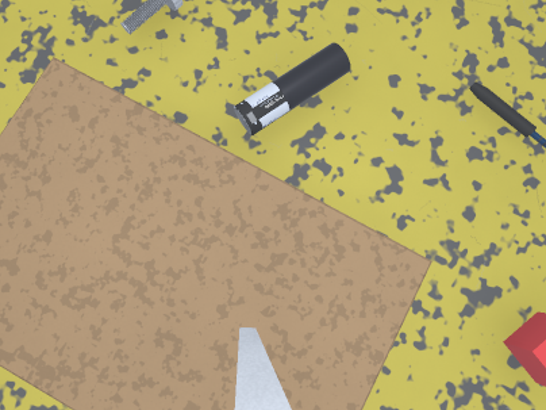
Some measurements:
How much approach distance remains between the fingertips and the bolt, in cm? Return JSON.
=> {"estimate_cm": 15.7}
In the end effector frame, what up/down move lines me up with the bolt, in cm? Return JSON. Count down as positive.
=> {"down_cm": -10.2}
Is the gripper more to the left than the battery is? Return JSON.
=> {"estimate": true}
How far should I advance the hand so its fingertips are level with the battery, in cm? Return JSON.
=> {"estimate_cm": 12.8}
Along the approach direction, how far must the gripper still advance to reach the box seen at <156, 269>, in cm? Return JSON.
=> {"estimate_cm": 2.4}
What's the remaining forward stroke to the plug, in cm? Return JSON.
=> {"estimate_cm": 13.1}
What lateral offset separates the box seen at <156, 269> from the gripper's fingertips, in cm? Return JSON. Positive means right.
=> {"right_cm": 0.7}
Hey, is point <11, 129> within 20cm of your fingertips right now? Return JSON.
=> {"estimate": true}
